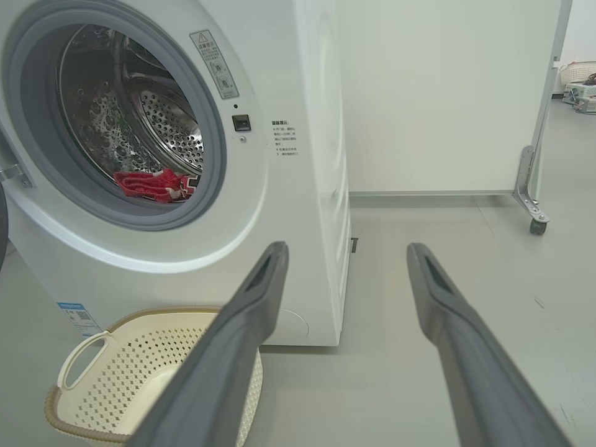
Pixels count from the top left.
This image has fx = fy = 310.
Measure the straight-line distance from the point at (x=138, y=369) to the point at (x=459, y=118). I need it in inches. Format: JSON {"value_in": 39.3}
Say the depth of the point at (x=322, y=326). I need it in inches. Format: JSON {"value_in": 21.8}
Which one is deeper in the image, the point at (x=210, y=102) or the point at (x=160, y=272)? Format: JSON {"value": "point at (x=160, y=272)"}
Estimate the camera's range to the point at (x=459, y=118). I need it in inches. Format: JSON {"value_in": 33.9}
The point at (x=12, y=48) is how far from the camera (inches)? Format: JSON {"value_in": 16.5}
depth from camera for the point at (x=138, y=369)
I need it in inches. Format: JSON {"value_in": 22.7}
